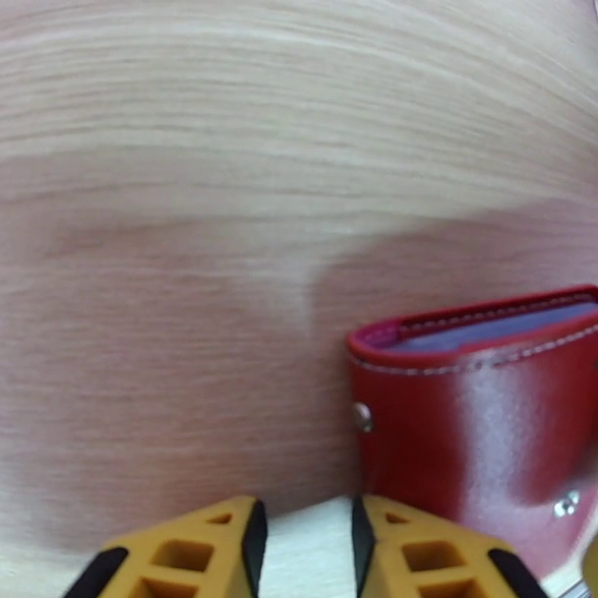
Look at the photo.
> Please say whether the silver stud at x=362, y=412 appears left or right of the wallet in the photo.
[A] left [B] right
[A] left
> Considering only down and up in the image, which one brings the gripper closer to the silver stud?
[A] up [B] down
[A] up
